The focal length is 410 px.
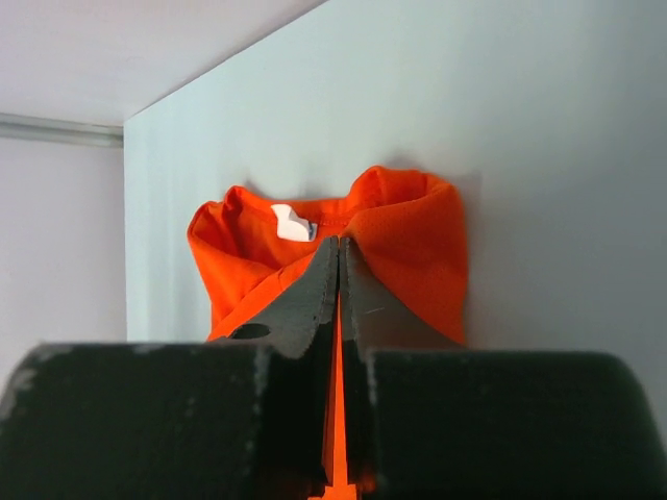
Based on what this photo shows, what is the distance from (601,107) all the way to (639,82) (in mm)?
11

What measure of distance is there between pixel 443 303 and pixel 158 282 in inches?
15.93

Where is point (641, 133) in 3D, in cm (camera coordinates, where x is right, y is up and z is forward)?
(9.3, 3.5, 11.5)

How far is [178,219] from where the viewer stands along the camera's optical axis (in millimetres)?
433

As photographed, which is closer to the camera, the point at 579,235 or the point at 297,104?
the point at 579,235

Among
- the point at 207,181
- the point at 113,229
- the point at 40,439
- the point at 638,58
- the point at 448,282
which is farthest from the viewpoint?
the point at 113,229

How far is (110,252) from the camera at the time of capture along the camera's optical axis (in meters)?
0.675

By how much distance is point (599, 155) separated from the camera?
0.123m

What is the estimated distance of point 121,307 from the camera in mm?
685

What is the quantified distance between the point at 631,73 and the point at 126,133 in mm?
722

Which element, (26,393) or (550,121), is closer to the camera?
(26,393)

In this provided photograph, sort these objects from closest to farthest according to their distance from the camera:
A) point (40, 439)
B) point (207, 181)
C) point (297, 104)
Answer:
point (40, 439) < point (297, 104) < point (207, 181)

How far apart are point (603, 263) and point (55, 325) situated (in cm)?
73.2

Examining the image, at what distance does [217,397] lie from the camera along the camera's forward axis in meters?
0.037

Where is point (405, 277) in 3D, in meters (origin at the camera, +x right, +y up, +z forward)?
(0.029, -0.010, 0.153)

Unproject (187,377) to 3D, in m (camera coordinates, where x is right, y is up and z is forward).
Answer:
(-0.013, -0.012, 0.038)

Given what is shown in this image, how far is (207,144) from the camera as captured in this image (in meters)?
0.377

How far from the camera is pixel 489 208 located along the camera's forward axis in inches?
6.00

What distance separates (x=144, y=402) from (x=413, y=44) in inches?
7.67

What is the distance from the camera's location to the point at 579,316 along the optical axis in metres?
0.125

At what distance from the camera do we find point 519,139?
0.473 feet

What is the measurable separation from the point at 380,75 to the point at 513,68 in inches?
2.86

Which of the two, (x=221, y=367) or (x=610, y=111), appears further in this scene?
(x=610, y=111)
